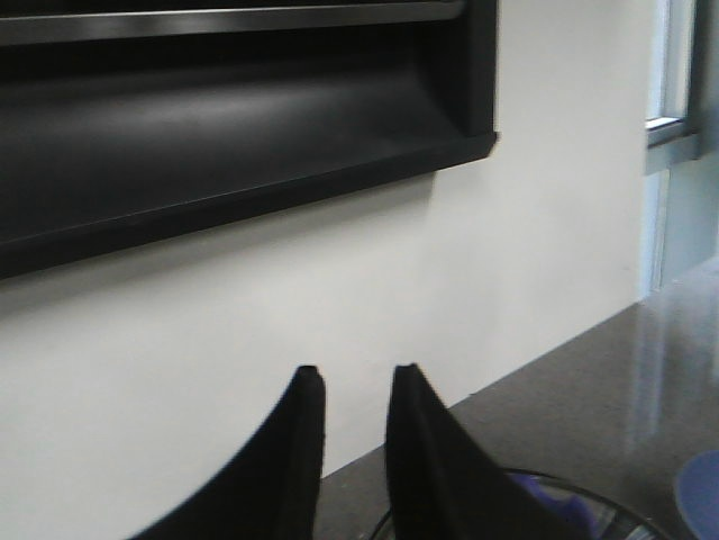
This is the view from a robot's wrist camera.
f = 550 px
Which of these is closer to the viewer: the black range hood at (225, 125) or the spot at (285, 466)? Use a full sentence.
Comparing how far the black range hood at (225, 125) and the spot at (285, 466) are from the camera, the nearer is the spot at (285, 466).
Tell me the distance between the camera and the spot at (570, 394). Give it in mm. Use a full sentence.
By my estimate, the spot at (570, 394) is 657 mm from the camera.
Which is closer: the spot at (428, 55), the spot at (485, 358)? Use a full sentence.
Weighing the spot at (428, 55) against the spot at (485, 358) for camera distance, the nearer is the spot at (428, 55).
